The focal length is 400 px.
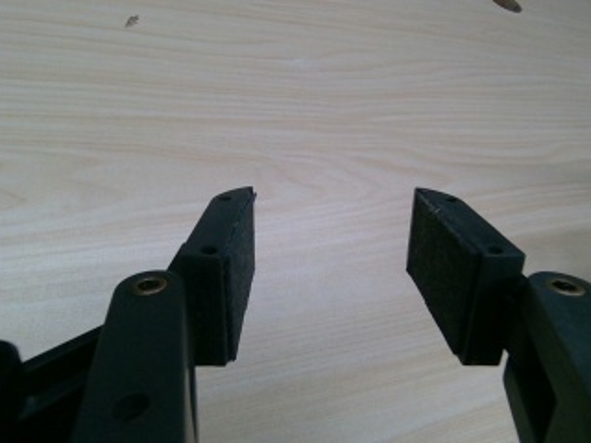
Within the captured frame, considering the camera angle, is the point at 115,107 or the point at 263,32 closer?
the point at 115,107

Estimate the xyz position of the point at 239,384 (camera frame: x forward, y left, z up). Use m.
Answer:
(0.161, 0.023, -0.066)

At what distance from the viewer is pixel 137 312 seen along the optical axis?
0.07m

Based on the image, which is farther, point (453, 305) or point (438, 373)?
point (438, 373)

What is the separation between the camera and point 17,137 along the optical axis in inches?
7.80

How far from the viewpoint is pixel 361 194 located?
238 mm

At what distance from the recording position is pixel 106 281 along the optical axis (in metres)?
0.17

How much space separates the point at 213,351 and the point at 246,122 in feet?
0.60

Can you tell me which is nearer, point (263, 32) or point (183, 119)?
point (183, 119)

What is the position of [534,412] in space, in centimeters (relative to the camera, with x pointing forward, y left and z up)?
(6.7, -4.1, -3.3)

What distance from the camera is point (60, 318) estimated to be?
158mm

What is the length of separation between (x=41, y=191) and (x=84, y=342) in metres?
0.14

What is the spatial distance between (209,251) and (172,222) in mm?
119

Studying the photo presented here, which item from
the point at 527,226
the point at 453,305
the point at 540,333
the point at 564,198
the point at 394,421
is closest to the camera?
the point at 540,333

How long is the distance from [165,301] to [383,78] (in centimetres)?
29.1

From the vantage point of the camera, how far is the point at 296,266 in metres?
0.20

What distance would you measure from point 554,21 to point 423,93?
0.34 m

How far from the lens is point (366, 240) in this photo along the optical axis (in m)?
0.22

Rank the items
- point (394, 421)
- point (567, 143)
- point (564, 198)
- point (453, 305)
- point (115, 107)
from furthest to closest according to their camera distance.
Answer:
point (567, 143)
point (564, 198)
point (115, 107)
point (394, 421)
point (453, 305)

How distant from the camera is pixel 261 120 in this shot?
0.25m

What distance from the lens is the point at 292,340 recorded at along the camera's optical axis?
0.18 metres

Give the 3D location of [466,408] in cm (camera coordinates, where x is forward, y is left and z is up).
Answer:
(18.1, -7.9, -8.6)

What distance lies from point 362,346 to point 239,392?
0.06 meters
